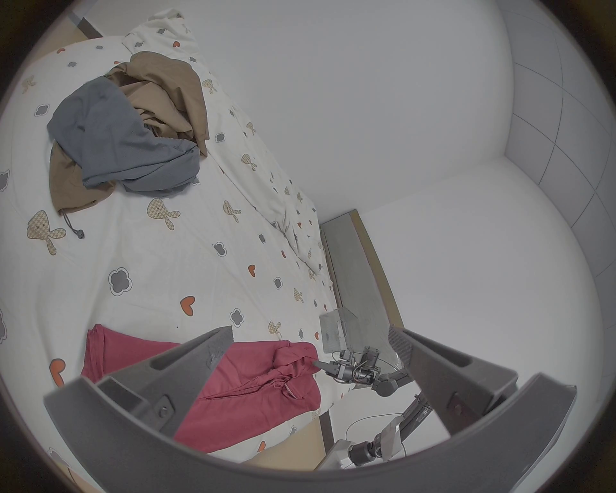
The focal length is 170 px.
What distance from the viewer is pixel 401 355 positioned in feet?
0.249

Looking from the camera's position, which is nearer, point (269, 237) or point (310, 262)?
point (269, 237)

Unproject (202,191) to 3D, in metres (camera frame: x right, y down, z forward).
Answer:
(-0.321, -0.170, 0.444)

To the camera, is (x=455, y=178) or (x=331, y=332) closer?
(x=331, y=332)

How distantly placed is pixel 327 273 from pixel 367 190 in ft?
2.820

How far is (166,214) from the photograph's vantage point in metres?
0.311

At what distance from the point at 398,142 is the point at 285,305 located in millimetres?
1394

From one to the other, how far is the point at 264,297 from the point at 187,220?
33.5cm

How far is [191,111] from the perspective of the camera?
0.281m

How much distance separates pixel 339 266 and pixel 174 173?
1.321 m

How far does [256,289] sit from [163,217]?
1.110ft

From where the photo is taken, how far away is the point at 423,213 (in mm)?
1426

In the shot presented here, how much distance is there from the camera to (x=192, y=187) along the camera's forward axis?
0.410 metres

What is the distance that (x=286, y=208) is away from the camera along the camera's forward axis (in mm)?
805

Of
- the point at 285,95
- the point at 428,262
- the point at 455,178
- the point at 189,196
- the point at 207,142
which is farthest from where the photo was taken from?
the point at 455,178

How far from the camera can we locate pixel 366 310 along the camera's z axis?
113.6 cm

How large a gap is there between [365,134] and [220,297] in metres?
1.294

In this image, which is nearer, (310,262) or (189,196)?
(189,196)

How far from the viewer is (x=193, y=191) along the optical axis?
0.410 meters

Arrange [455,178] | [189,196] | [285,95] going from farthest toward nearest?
[455,178] → [285,95] → [189,196]

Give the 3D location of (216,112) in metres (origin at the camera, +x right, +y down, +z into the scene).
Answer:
(-0.391, -0.579, 0.534)

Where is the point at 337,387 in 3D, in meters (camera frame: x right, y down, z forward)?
(0.152, 0.721, 0.689)

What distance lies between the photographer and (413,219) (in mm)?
1455
